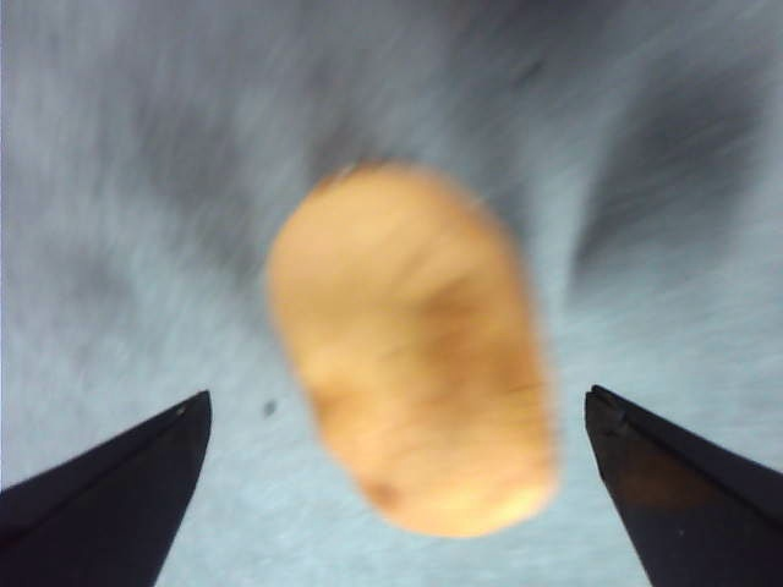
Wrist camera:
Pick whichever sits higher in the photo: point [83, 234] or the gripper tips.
point [83, 234]
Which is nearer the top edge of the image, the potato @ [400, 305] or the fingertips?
the potato @ [400, 305]
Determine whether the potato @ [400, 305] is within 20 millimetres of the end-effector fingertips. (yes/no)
no
